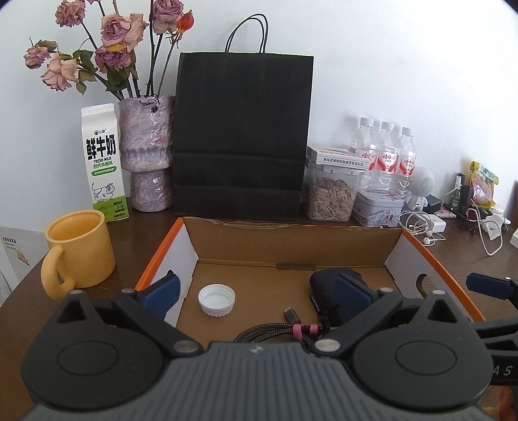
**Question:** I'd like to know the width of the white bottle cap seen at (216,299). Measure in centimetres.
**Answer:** 4.1 centimetres

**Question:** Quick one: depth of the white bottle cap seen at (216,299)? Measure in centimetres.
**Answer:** 25.6 centimetres

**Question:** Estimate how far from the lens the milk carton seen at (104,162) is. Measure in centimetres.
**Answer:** 37.8 centimetres

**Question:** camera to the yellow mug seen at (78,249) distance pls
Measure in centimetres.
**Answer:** 23.4 centimetres

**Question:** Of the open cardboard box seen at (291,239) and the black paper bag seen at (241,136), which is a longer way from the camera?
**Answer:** the black paper bag

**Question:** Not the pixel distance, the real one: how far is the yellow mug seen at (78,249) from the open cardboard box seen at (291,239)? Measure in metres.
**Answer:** 0.280 metres

